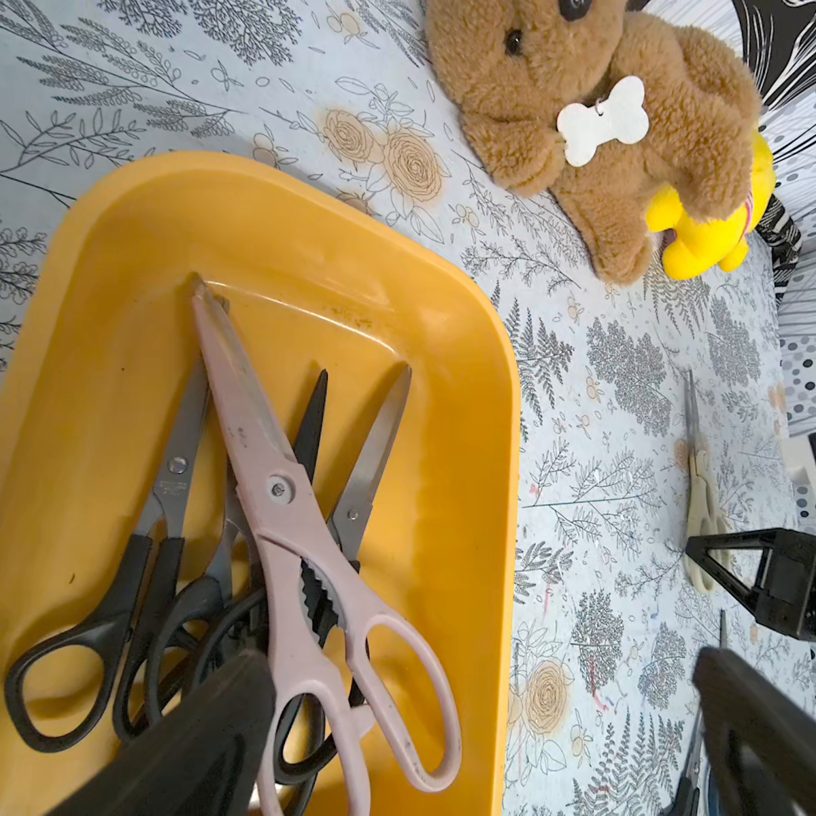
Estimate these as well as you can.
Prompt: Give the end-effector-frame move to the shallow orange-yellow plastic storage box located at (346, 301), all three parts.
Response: Left 6.1 centimeters, up 3.3 centimeters, forward 15.4 centimeters.

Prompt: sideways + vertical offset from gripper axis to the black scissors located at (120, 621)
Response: Left 11.7 centimeters, down 3.9 centimeters.

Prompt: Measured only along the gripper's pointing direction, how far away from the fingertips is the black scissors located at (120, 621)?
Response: Roughly 4.4 centimeters.

